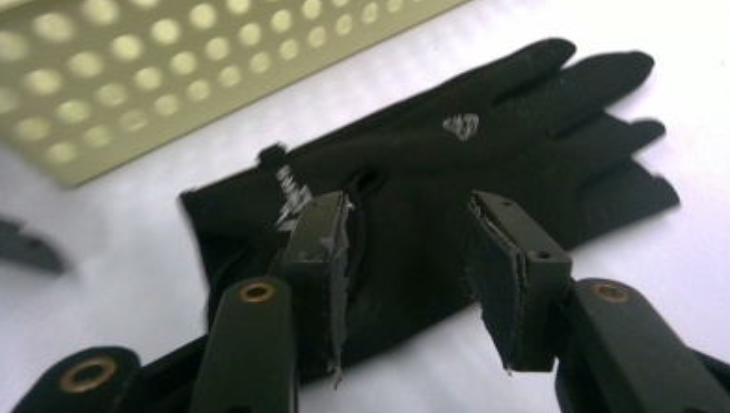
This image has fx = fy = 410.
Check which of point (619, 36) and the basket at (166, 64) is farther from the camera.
Point (619, 36) is further away.
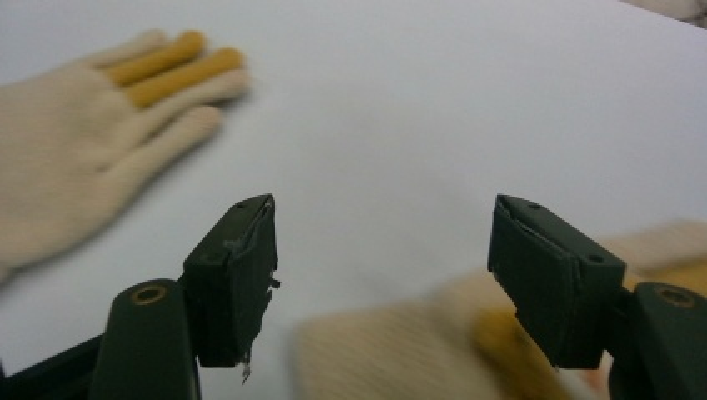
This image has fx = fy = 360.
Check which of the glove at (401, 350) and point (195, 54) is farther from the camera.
Point (195, 54) is further away.
